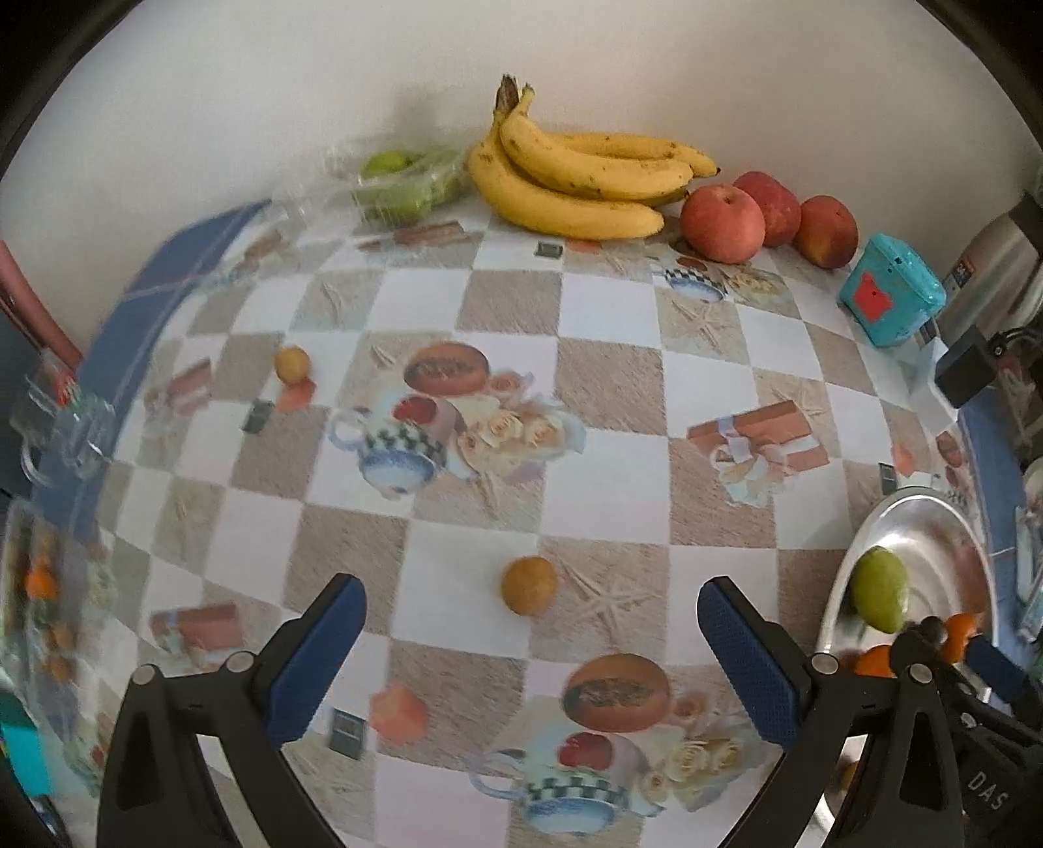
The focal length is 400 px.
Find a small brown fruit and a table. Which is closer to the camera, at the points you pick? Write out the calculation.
Small brown fruit: pixel (528, 586), depth ≈ 16.0 cm
Table: pixel (620, 405), depth ≈ 22.0 cm
Compare the depths: 16.0 < 22.0
Answer: small brown fruit
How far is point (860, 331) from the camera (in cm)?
25.6
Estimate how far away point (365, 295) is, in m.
0.26
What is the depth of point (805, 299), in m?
0.27
